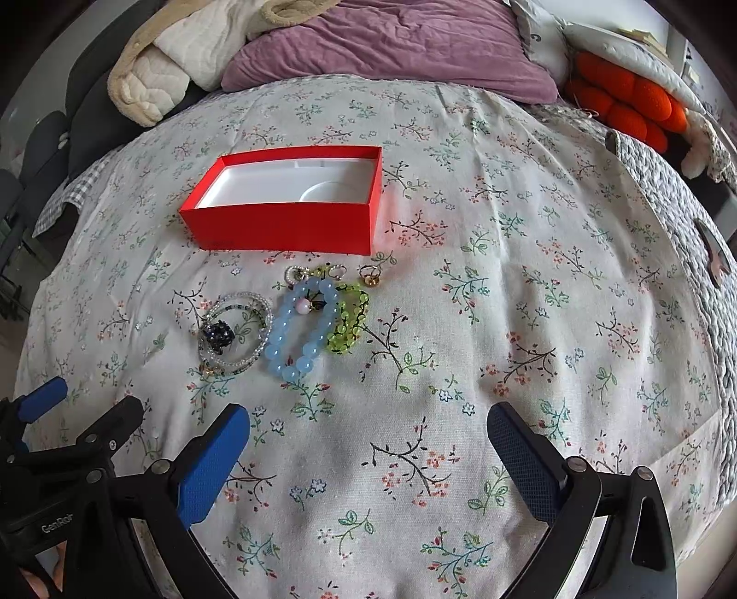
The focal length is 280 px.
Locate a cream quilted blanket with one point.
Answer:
[175, 50]

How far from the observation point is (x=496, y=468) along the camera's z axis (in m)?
0.150

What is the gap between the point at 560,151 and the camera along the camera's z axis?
0.983 ft

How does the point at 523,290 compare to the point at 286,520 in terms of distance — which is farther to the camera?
the point at 523,290

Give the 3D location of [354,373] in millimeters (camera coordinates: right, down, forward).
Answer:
(-10, 33, 189)

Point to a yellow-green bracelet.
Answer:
[348,322]

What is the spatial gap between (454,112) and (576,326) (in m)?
0.353

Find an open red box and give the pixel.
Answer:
(286, 226)

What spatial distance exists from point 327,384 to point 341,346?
1.07 inches

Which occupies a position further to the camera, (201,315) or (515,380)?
(201,315)

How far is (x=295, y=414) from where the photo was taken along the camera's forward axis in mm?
173

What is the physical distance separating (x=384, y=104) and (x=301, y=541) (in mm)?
514

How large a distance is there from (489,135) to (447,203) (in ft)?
0.593

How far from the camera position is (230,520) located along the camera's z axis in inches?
5.27

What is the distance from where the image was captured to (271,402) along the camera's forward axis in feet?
0.590

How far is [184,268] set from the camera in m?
0.236

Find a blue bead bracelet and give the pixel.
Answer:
(302,332)

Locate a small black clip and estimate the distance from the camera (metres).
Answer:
(216,333), 0.199 metres

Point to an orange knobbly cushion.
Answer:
[631, 106]

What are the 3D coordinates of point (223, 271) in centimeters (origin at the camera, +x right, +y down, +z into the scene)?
(-13.2, -4.8, 23.0)

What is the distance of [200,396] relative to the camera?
0.597 feet

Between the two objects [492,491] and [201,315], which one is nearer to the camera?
[492,491]

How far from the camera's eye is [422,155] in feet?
0.983
